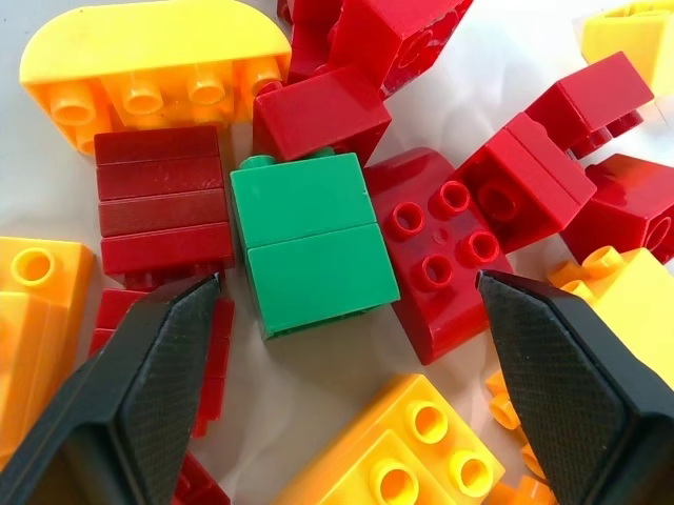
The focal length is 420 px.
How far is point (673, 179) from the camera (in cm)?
11.9
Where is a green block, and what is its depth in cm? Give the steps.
Pixel: (321, 278)
Edges: (256, 294), (388, 257)
Size in pixels = sqrt((388 - 256)**2 + (294 - 257)**2) = 137 px
Physical size ~ 3.0 cm
Distance = focal length * physical size / size in pixels = 420 * 3.0 / 137 = 9.2 cm
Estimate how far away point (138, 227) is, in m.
0.097
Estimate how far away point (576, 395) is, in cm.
6.6
